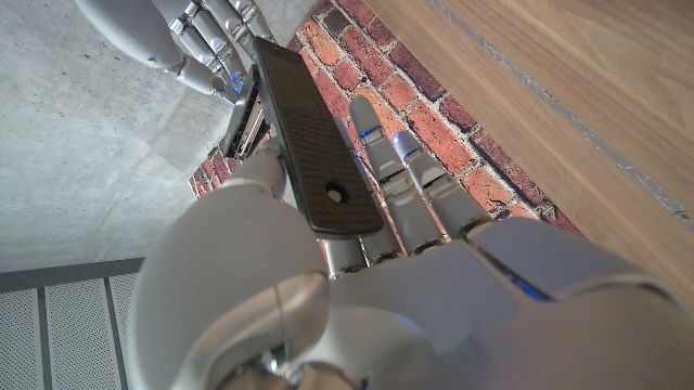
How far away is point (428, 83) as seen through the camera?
0.572 meters

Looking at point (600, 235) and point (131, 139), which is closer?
point (600, 235)

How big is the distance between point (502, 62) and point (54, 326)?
1.589 m

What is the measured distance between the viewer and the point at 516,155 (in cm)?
44.6

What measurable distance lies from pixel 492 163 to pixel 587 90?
319 mm

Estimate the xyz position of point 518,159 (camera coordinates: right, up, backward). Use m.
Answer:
(0.330, 0.071, -0.448)

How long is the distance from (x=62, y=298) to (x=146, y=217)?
0.423 m

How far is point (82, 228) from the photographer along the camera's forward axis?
3.148 feet

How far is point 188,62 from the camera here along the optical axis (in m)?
0.208

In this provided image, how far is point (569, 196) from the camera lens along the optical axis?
0.366 metres

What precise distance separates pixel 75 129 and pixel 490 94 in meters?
1.049

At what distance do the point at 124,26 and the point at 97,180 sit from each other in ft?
3.169

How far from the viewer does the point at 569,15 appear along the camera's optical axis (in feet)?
0.558

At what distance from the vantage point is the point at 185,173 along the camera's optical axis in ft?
3.348

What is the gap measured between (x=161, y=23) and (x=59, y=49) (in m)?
0.672

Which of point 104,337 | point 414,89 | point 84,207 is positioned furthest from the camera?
point 104,337

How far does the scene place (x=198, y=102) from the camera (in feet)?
2.703

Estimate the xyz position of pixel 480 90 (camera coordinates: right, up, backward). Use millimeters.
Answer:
(223, 163, -386)

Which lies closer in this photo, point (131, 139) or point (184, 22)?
point (184, 22)

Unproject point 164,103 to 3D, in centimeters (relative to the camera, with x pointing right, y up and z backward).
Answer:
(-56.6, 28.7, -77.1)

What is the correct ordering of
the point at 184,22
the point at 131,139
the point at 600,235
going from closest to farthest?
the point at 184,22 < the point at 600,235 < the point at 131,139

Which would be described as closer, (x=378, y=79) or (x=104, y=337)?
(x=378, y=79)

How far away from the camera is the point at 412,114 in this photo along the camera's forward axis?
585mm
